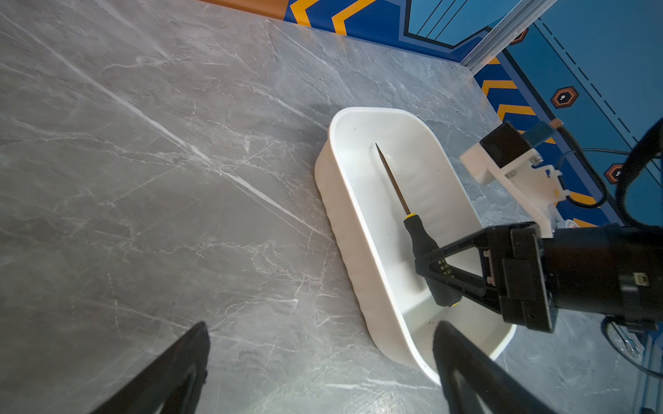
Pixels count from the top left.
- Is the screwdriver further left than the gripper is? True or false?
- False.
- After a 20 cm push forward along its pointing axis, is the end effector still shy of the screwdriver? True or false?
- False.
